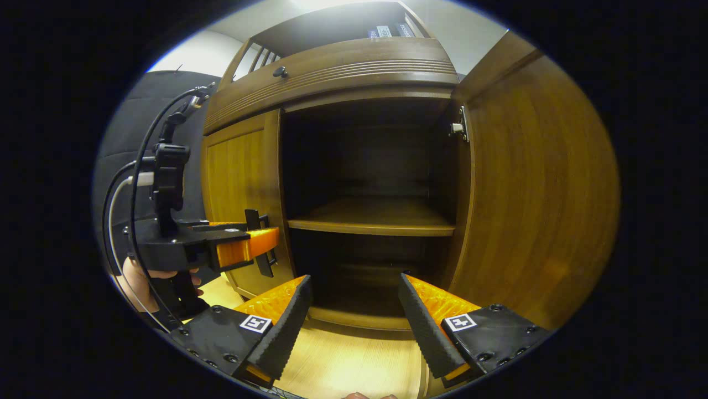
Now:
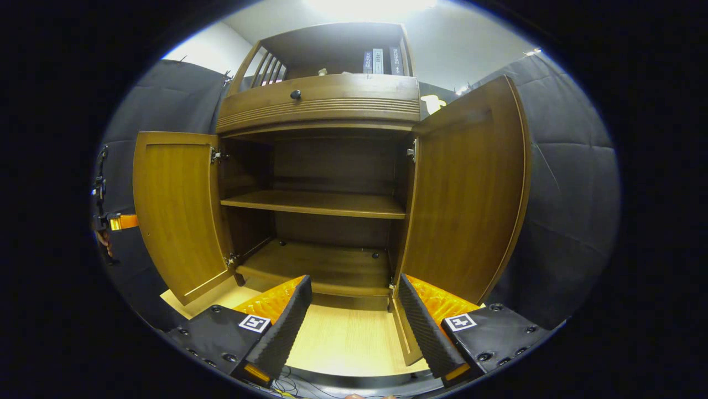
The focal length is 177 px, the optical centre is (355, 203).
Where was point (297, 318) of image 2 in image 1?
on the gripper
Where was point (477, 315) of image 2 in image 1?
on the gripper
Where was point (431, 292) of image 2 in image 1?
on the gripper
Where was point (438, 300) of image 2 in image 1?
on the gripper
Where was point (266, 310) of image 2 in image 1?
on the gripper
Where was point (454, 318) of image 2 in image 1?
on the gripper
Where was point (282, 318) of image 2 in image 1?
on the gripper
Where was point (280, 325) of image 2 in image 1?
on the gripper
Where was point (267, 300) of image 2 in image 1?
on the gripper
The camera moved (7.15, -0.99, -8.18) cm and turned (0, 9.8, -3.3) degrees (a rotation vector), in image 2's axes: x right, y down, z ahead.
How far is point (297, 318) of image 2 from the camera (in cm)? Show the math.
In image 1: it moves with the camera, so can't triangulate
Estimated depth ≈ 9.0 cm
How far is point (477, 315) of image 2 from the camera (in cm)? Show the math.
In image 1: it moves with the camera, so can't triangulate
Estimated depth ≈ 5.6 cm
